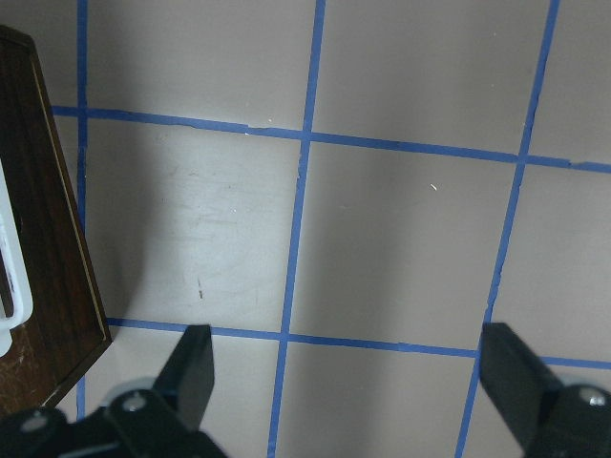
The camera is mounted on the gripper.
sideways alignment to the white handle: 23.4 cm to the left
distance camera to the white handle: 32.2 cm
